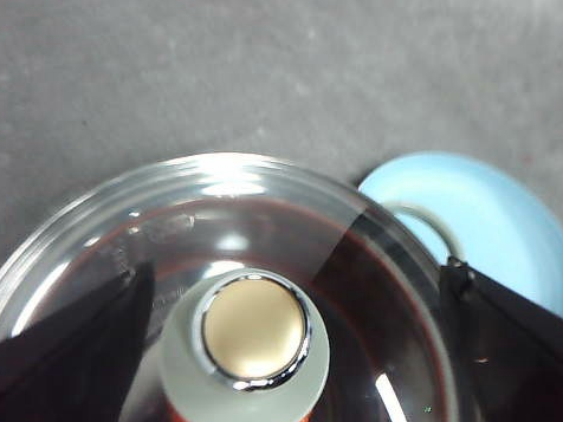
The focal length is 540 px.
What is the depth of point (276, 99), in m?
0.530
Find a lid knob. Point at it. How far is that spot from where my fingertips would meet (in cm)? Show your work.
Where the fingertips would meet: at (298, 277), depth ≈ 13.3 cm
Lid knob: at (252, 339), depth ≈ 20.0 cm
Forward = object depth - fingertip depth = 20.0 - 13.3 = 6.7 cm
Right of the fingertips ≈ -1.7 cm
Down from the fingertips ≈ 3.7 cm
Total distance = sqrt(forward^2 + right^2 + down^2) = sqrt(6.7^2 + (-1.7)^2 + 3.7^2) = 7.8 cm
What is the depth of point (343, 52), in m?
0.588
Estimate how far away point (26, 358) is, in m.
0.085
